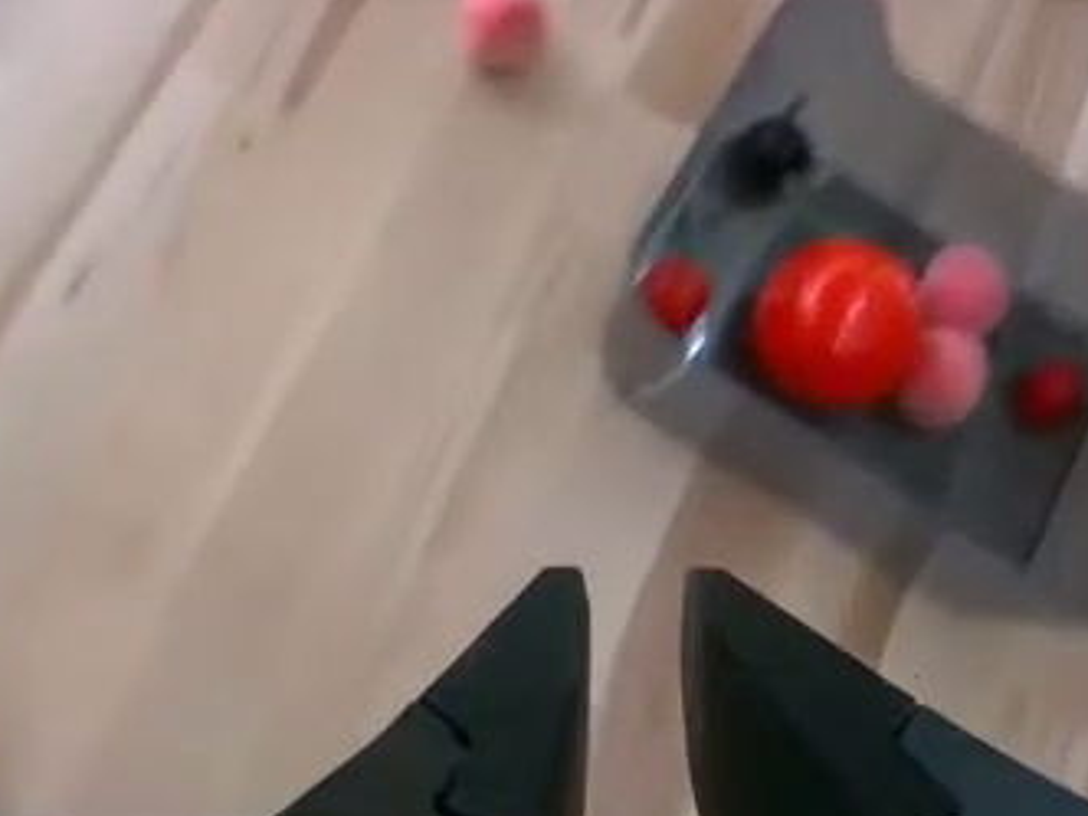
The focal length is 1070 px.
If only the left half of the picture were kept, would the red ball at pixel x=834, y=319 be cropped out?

Yes

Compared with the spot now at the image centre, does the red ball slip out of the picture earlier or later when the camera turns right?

Later

